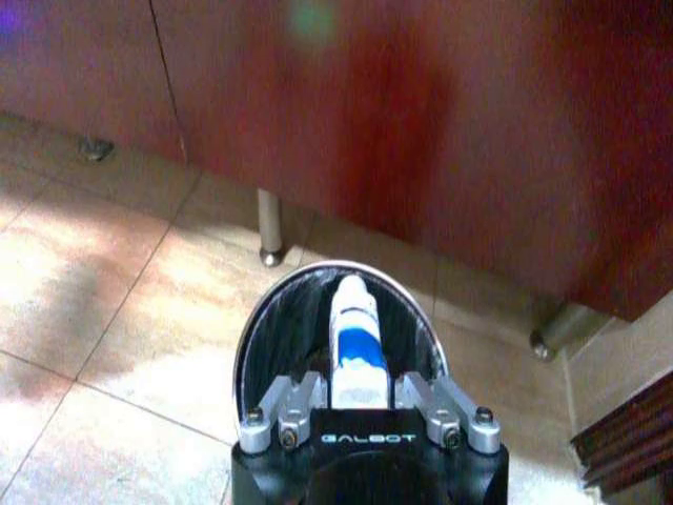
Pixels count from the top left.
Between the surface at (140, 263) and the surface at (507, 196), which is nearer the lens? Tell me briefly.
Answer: The surface at (507, 196) is nearer the lens.
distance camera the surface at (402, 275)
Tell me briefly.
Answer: I'd estimate 778 mm.
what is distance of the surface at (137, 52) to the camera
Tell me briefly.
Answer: Depth: 503 mm.
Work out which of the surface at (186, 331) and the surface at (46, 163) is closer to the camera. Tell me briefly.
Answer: It's the surface at (186, 331).
